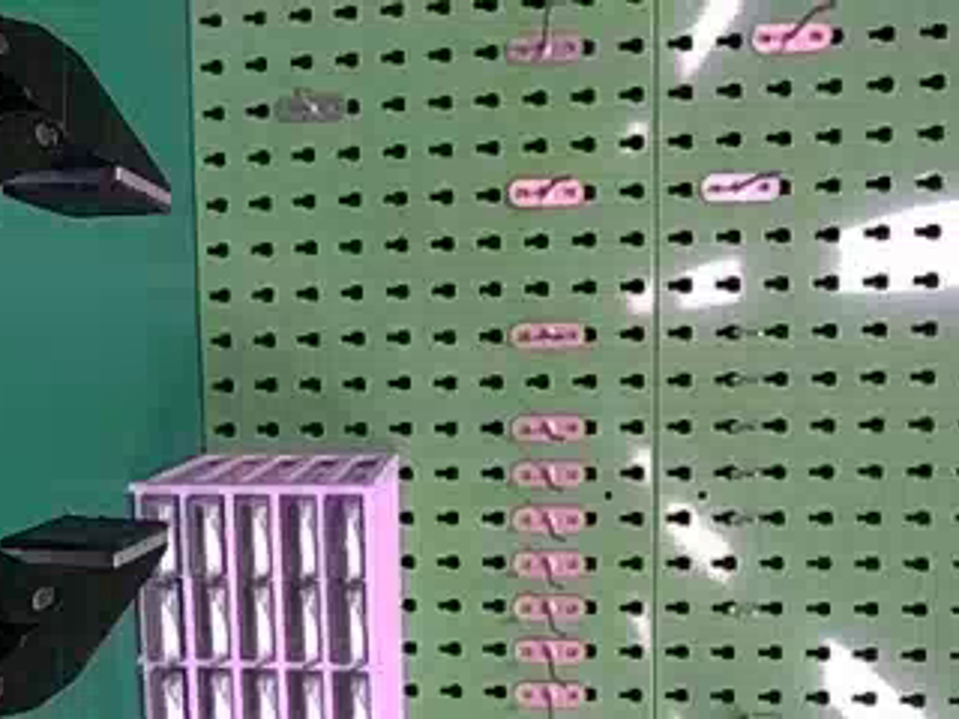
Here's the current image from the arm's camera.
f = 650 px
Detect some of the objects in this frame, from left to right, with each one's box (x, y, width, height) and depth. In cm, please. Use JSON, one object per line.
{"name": "pink drawer organizer", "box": [132, 455, 273, 264], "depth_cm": 56.6}
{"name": "pink pegboard hook", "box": [506, 177, 81, 33], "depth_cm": 68.0}
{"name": "pink pegboard hook", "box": [506, 33, 81, 33], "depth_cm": 66.9}
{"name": "pink pegboard hook", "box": [509, 461, 78, 30], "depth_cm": 70.3}
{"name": "pink pegboard hook", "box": [509, 324, 78, 27], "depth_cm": 69.4}
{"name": "pink pegboard hook", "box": [512, 506, 75, 33], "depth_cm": 70.1}
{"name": "pink pegboard hook", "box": [512, 413, 75, 30], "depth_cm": 69.7}
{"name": "pink pegboard hook", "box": [512, 593, 75, 30], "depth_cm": 71.0}
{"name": "pink pegboard hook", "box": [512, 551, 75, 36], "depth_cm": 70.4}
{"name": "pink pegboard hook", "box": [515, 638, 72, 30], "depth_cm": 71.1}
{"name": "pink pegboard hook", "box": [701, 171, 84, 33], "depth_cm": 66.3}
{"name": "pink pegboard hook", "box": [752, 0, 84, 54], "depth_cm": 65.0}

